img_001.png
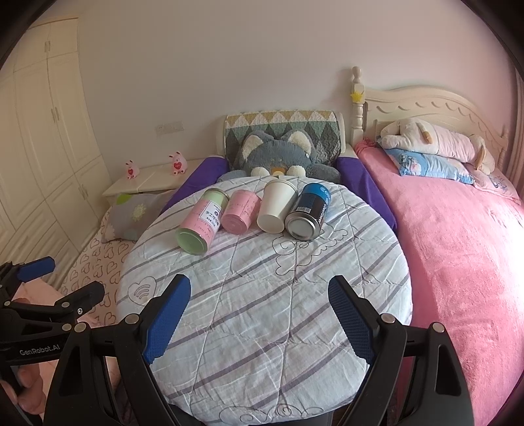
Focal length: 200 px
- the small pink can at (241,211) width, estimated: 5.9 cm
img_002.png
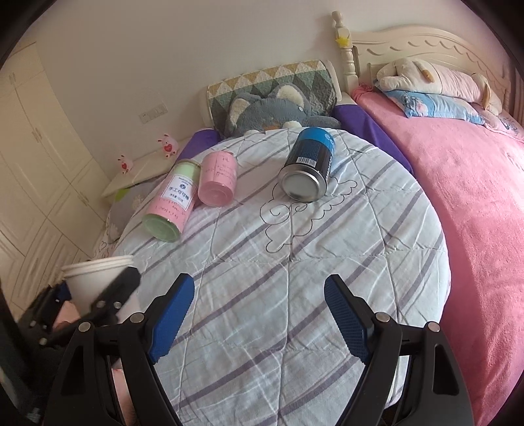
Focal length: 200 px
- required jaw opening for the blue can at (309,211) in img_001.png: 5.7 cm
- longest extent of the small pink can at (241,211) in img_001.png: 9.0 cm
